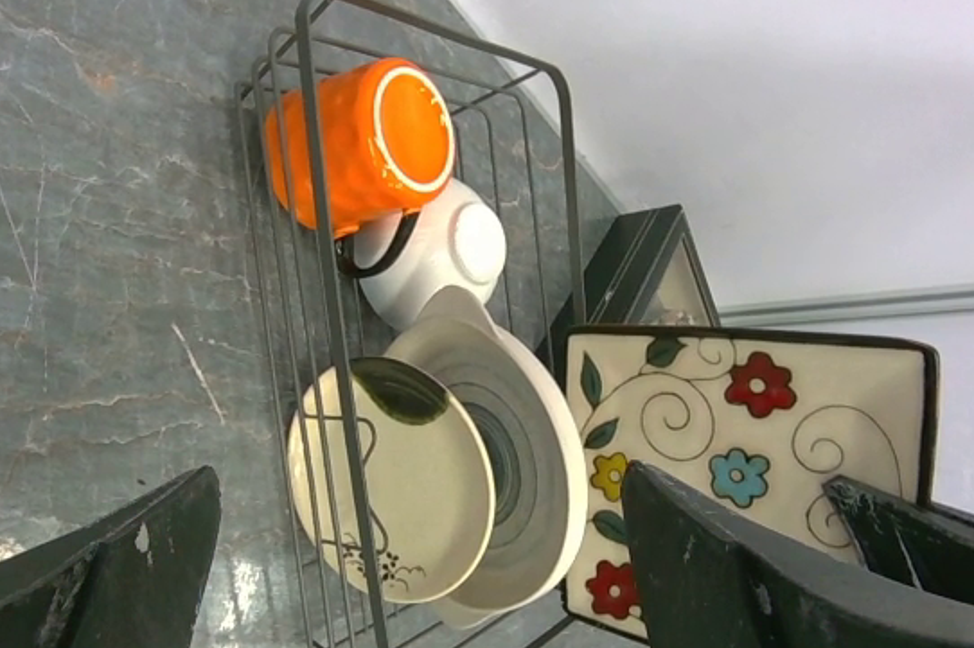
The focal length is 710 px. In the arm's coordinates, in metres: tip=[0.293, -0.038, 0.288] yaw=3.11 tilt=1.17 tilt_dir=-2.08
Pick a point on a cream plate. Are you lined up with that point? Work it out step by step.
Cream plate: pixel (423, 449)
Where the gripper would land if it went straight down: (0, 462)
Error right in the image ≈ 0.189 m
Error up in the image ≈ 0.005 m
Image right, in the arm's axes = (cos(yaw), sin(yaw)) = (cos(3.11), sin(3.11)) = (-1.000, 0.032)
Image up, in the arm's axes = (-sin(yaw), cos(yaw)) = (-0.032, -1.000)
Move = error right * image right + error up * image up = 0.189 * (-1.000, 0.032) + 0.005 * (-0.032, -1.000) = (-0.189, 0.001) m
Goal = tip + move = (0.293, -0.038) + (-0.189, 0.001) = (0.104, -0.037) m
Length of the move = sqrt((-0.189)^2 + 0.001^2) = 0.189 m
Lined up (within 0.02 m)? 0.189 >= 0.02, so no
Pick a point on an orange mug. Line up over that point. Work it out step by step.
Orange mug: pixel (387, 131)
Where the gripper would land if it went straight down: (0, 462)
Error right in the image ≈ 0.148 m
Error up in the image ≈ 0.178 m
Image right, in the arm's axes = (cos(yaw), sin(yaw)) = (cos(3.11), sin(3.11)) = (-1.000, 0.032)
Image up, in the arm's axes = (-sin(yaw), cos(yaw)) = (-0.032, -1.000)
Move = error right * image right + error up * image up = 0.148 * (-1.000, 0.032) + 0.178 * (-0.032, -1.000) = (-0.154, -0.173) m
Goal = tip + move = (0.293, -0.038) + (-0.154, -0.173) = (0.139, -0.211) m
Length of the move = sqrt((-0.154)^2 + (-0.173)^2) = 0.232 m
Lined up to begin with (within 0.02 m)? 0.232 >= 0.02, so no
